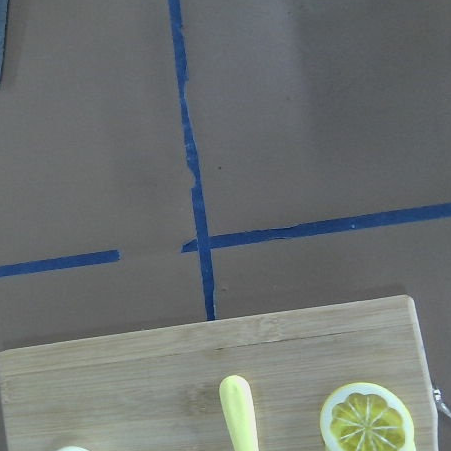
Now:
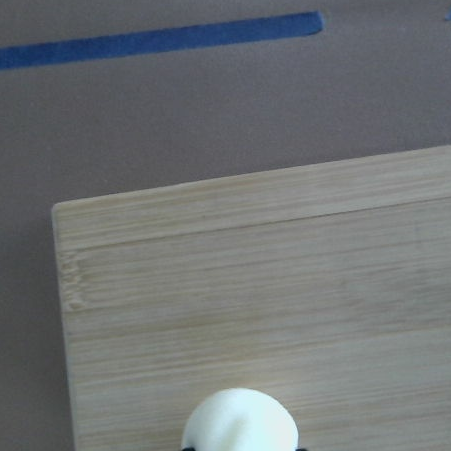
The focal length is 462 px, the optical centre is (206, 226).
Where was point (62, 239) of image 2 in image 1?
[0, 370]
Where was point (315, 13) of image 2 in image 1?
[116, 250]
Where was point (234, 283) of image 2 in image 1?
[70, 394]
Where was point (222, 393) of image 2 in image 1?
[62, 445]
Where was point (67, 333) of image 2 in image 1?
[3, 413]
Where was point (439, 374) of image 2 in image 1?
[157, 440]
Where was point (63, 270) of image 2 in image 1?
[1, 385]
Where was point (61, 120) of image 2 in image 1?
[4, 305]
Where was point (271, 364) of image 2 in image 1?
[86, 432]
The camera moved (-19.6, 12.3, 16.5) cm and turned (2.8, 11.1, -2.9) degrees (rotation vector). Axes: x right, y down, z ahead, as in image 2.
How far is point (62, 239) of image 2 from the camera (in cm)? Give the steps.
Same point in image 1: (0, 370)
Lens distortion: small
Corrected for the turn = (0, 370) rotated by (-2.8, -11.1, 2.9) degrees = (-133, 400)
Disparity in x = -133 − 62 = -195 px
Pixels from centre = -133 − 206 = -339 px
Depth = (focal length × move right − pixels from centre × move ahead) ÷ disparity = (462 × (-19.6) − (-339) × 16.5) ÷ (-195) = (-9055.2 − (-5593.5)) ÷ (-195) = -3461.7 ÷ (-195) = 17.8 cm
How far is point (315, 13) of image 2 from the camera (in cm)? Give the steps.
Same point in image 1: (116, 250)
Lens distortion: small
Corrected for the turn = (116, 250) rotated by (-2.8, -11.1, 2.9) degrees = (16, 268)
Disparity in x = 16 − 315 = -299 px
Pixels from centre = 16 − 206 = -190 px
Depth = (focal length × move right − pixels from centre × move ahead) ÷ disparity = (462 × (-19.6) − (-190) × 16.5) ÷ (-299) = (-9055.2 − (-3135)) ÷ (-299) = -5920.2 ÷ (-299) = 19.8 cm
